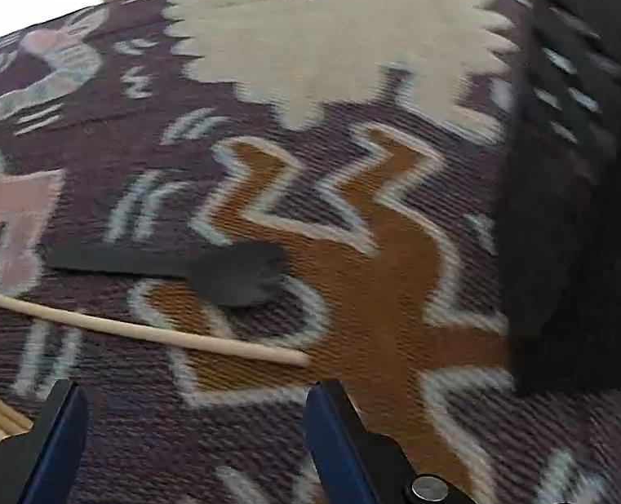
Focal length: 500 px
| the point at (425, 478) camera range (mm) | 81 |
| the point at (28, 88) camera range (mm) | 311 |
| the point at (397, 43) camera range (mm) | 281 |
